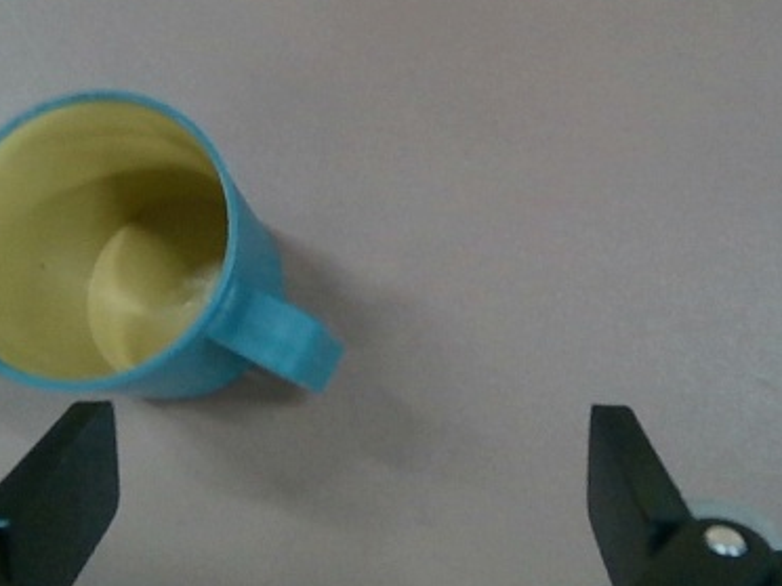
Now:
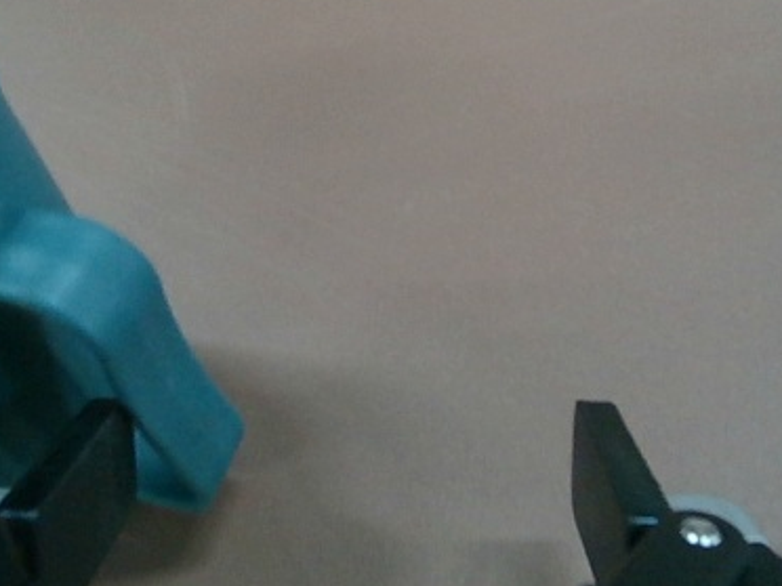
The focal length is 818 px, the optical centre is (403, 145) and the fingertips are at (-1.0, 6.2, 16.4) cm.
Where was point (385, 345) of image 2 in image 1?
[433, 278]
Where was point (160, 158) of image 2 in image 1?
[268, 46]
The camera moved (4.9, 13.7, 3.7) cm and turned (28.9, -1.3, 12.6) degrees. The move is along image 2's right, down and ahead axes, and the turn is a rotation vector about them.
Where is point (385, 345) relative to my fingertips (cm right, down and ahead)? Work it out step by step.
Same point in image 1: (433, 278)
Lens distortion: small
Without the rotation = (433, 278) rotated by (-28.9, 1.3, -12.6) degrees = (551, 767)
Disparity in y = 767 - 345 = 422 px
Pixels from centre = 767 - 145 = 622 px
Depth = (focal length * move down - pixels from centre * move ahead) / disparity = (818 * 13.7 - 622 * 3.7) / 422 = (11206.6 - 2301.4) / 422 = 8905.2 / 422 = 21.1 cm
Right of the camera = (x - centre x) * depth / focal length = (385 - 403) * 21.1 / 818 = -0.5 cm
Down from the camera = (y - centre y) * depth / focal length = (345 - 145) * 21.1 / 818 = 5.2 cm
From the fingertips = (right, down, depth) - fingertips = (-0.5, 5.2, 21.1) - (-1.0, 6.2, 16.4) = (0.5, -1.0, 4.7) cm
Would the fingertips close on that exact spot? no
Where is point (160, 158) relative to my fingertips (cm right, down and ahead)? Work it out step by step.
Same point in image 1: (268, 46)
Lens distortion: small
Without the rotation = (268, 46) rotated by (-28.9, 1.3, -12.6) degrees = (306, 505)
Disparity in y = 505 - 158 = 347 px
Pixels from centre = 505 - 145 = 360 px
Depth = (focal length * move down - pixels from centre * move ahead) / disparity = (818 * 13.7 - 360 * 3.7) / 347 = (11206.6 - 1332) / 347 = 9874.6 / 347 = 28.5 cm
Right of the camera = (x - centre x) * depth / focal length = (160 - 403) * 28.5 / 818 = -8.5 cm
Down from the camera = (y - centre y) * depth / focal length = (158 - 145) * 28.5 / 818 = 0.5 cm
From the fingertips = (right, down, depth) - fingertips = (-8.5, 0.5, 28.5) - (-1.0, 6.2, 16.4) = (-7.5, -5.7, 12.1) cm
Would the fingertips close on that exact spot? no
